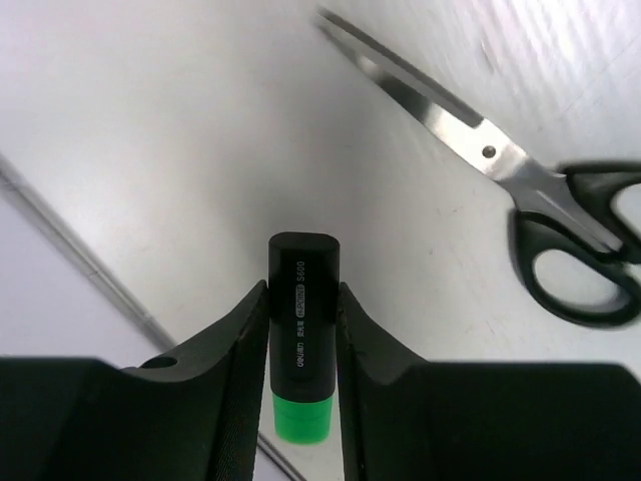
**In this image, which is closer: point (124,128) or point (572,79)?**
point (572,79)

**In this image, which is closer: point (7,138) or point (386,150)?**
point (386,150)

**In this image, which is closer: point (26,184) or the black-handled steel scissors at pixel (502,164)?**
black-handled steel scissors at pixel (502,164)

**In this image, which is closer: the green cap at pixel (302,420) or point (373,441)?**
point (373,441)

